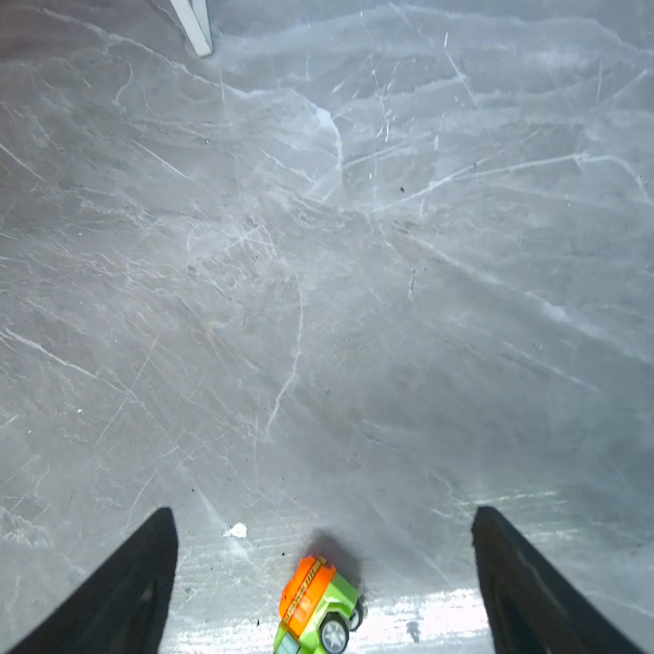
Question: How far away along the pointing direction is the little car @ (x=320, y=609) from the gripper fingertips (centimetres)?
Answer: 3.3

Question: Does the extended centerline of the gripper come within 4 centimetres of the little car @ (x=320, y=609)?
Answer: no

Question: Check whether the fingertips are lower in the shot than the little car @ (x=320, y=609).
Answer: no

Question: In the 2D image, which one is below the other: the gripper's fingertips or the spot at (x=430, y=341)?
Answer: the gripper's fingertips

